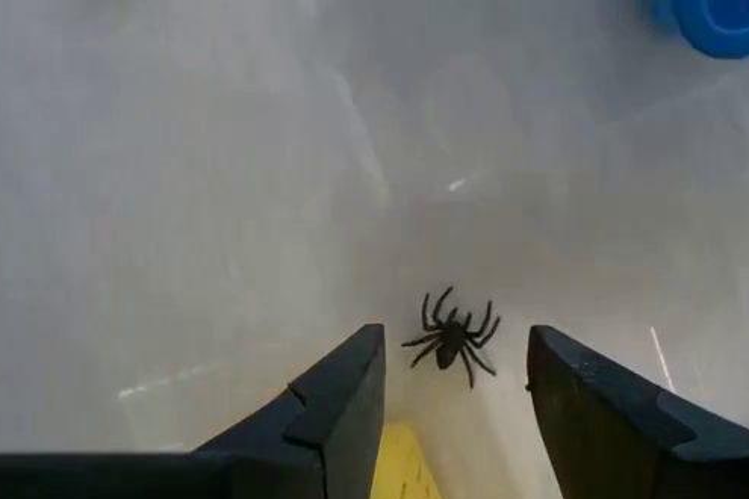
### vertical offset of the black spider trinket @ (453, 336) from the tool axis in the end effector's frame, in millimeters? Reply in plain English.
Go 23 millimetres down.

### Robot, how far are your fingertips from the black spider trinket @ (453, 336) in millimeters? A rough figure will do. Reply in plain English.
Roughly 54 millimetres.

